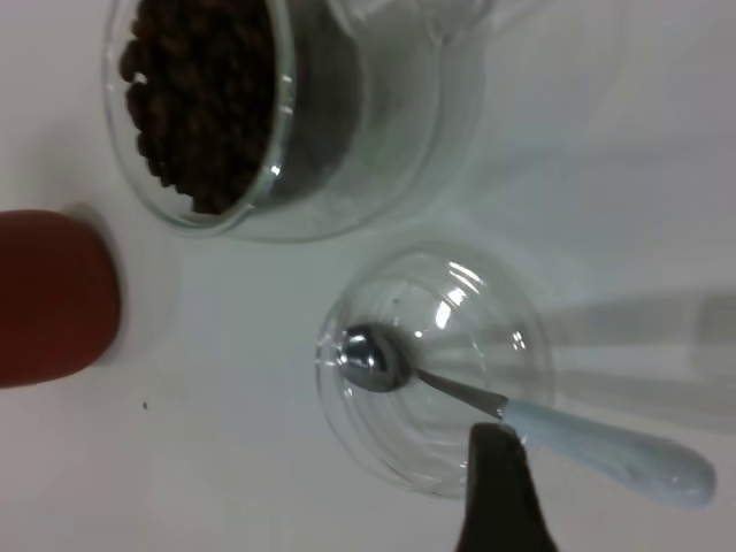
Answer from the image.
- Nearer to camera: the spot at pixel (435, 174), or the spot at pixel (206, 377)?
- Pretty sure it's the spot at pixel (435, 174).
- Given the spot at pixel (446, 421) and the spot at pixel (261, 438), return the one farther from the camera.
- That would be the spot at pixel (261, 438).
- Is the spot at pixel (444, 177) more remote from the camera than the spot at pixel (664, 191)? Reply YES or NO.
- YES
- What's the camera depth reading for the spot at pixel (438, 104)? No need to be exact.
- About 23 cm.
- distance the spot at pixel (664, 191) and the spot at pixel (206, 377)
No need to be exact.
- Estimated: 23 cm.
